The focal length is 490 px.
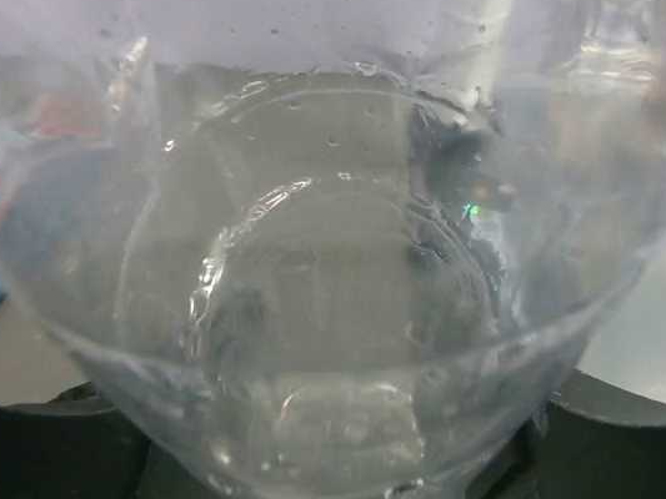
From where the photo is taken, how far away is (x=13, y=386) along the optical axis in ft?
1.51

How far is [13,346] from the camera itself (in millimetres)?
482

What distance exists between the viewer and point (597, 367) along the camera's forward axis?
1.584 ft

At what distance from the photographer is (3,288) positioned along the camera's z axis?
0.50m

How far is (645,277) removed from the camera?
1.573 ft

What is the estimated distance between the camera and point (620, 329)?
18.98 inches

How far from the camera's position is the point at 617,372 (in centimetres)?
47.3
